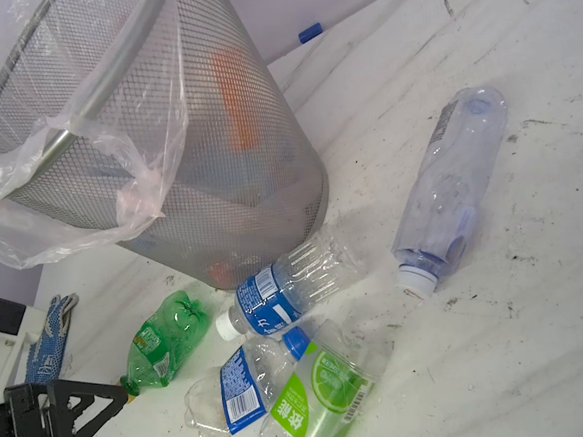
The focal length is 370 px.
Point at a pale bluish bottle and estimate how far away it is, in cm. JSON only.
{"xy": [438, 225], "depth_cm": 31.7}
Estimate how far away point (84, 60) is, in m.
0.41
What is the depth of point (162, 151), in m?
0.25
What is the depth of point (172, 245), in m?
0.34
